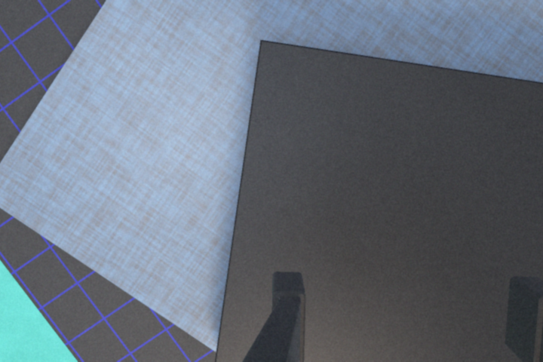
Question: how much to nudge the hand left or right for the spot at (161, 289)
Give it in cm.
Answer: 10.6 cm to the left or so.

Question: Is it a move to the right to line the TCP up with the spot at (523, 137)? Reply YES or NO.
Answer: YES

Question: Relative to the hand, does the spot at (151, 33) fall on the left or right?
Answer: Left, as far as I can tell.

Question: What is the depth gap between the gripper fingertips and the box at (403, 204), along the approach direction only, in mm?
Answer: Close to 82 mm.

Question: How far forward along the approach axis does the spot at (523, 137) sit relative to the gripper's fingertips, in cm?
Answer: 8.4 cm in the pointing direction.

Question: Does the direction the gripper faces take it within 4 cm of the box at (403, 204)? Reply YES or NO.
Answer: YES

